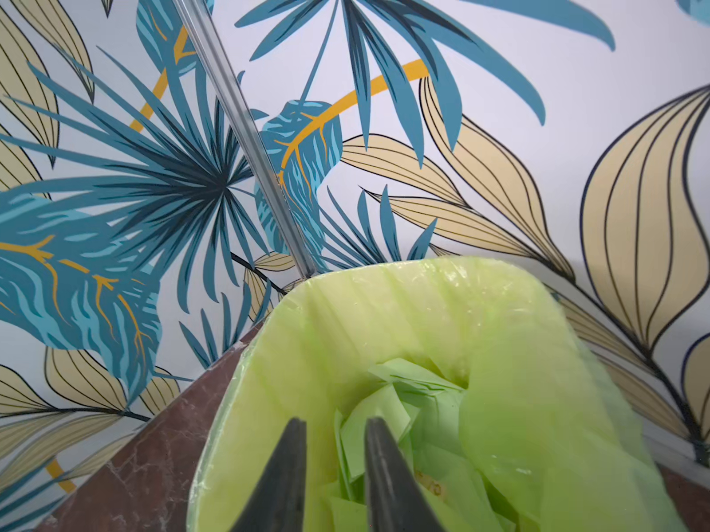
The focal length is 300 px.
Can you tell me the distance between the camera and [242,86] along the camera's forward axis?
512 millimetres

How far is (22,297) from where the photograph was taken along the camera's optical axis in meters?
0.403

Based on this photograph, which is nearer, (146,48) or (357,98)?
(357,98)

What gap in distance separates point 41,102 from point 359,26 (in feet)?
1.400

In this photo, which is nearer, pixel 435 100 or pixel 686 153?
pixel 686 153

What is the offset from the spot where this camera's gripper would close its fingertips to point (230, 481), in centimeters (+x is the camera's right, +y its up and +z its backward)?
(-6.9, -7.1, -8.1)

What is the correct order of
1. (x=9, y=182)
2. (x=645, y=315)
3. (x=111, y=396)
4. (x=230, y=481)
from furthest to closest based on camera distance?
(x=111, y=396) → (x=9, y=182) → (x=645, y=315) → (x=230, y=481)

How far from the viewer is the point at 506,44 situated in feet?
0.805

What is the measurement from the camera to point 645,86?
211 mm

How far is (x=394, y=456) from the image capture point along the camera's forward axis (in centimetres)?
7.7

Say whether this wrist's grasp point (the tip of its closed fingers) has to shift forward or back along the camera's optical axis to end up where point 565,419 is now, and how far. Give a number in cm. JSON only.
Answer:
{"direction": "forward", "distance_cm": 5.4}

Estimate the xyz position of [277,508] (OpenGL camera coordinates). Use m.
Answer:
(-0.016, -0.047, -0.062)

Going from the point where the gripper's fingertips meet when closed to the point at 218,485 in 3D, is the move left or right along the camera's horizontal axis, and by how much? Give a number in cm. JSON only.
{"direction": "left", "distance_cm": 7.3}

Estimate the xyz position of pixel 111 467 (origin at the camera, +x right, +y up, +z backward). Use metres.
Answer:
(-0.415, -0.318, -0.483)

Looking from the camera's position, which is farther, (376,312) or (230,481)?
(376,312)

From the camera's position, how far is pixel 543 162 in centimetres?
27.7

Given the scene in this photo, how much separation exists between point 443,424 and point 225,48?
60.4 cm

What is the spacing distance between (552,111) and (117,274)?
24.46 inches

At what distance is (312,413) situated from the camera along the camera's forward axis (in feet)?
0.923

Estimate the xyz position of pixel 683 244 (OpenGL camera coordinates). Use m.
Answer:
(0.252, 0.016, -0.249)

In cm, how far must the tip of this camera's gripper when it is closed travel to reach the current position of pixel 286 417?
17.1

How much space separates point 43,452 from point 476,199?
767mm

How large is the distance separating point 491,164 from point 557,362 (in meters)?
0.204

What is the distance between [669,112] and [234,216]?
604 millimetres

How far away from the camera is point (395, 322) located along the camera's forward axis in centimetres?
29.6

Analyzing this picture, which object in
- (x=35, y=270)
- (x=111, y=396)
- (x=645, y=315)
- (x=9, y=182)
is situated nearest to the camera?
(x=645, y=315)

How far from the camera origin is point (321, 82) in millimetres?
390
